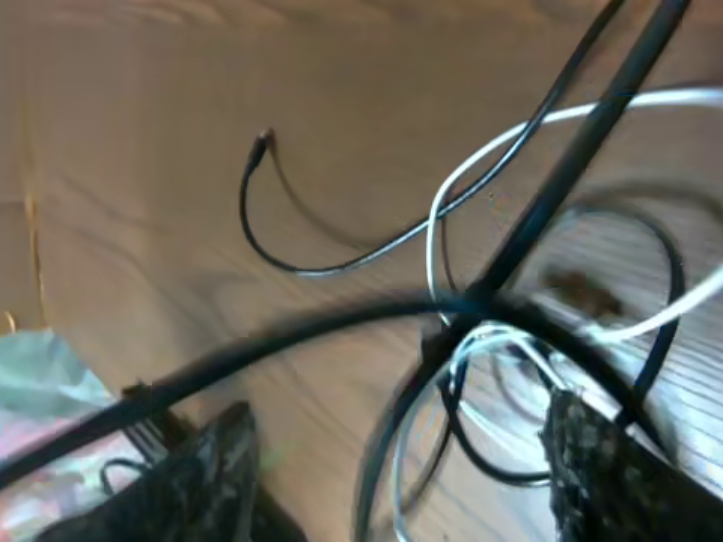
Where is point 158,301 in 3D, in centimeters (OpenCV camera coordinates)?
(-20.4, 3.1, 50.6)

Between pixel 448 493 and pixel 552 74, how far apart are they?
8.92 inches

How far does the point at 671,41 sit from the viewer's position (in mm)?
170

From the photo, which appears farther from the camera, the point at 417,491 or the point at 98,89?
the point at 98,89

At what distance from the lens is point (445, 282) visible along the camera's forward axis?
0.257 m

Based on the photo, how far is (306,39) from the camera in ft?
0.987

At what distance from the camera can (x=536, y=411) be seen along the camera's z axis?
231 millimetres

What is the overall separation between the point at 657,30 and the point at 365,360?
0.226 meters

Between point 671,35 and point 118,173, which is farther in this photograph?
point 118,173

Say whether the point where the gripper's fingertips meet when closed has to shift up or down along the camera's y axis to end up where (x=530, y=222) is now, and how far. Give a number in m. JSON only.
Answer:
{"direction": "up", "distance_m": 0.057}

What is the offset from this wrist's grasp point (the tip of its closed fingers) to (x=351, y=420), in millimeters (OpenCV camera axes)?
(-11, 66, 233)

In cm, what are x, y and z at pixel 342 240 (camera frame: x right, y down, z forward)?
(-1.1, -1.9, 30.6)

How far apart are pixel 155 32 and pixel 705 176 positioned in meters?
0.432

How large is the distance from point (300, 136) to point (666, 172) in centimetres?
21.5

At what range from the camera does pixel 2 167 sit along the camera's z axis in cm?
72.2

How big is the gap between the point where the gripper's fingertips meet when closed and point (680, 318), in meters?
0.148

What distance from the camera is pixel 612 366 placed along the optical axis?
0.665 feet

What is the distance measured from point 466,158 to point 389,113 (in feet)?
0.181

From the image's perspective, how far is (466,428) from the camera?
0.860 feet

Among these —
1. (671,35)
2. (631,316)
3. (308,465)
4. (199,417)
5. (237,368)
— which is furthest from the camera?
(199,417)

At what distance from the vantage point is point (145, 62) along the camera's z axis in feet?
1.471

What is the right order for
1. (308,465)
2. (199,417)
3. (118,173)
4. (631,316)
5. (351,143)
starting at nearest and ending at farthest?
(631,316), (351,143), (308,465), (199,417), (118,173)

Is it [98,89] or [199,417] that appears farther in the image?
[98,89]

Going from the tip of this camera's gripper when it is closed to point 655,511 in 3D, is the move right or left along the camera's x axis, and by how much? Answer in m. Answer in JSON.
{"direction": "right", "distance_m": 0.031}

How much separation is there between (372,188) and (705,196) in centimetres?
16.5

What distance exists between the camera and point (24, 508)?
2.949 feet

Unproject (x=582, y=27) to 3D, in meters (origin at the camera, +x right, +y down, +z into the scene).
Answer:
(0.089, -0.098, 0.190)
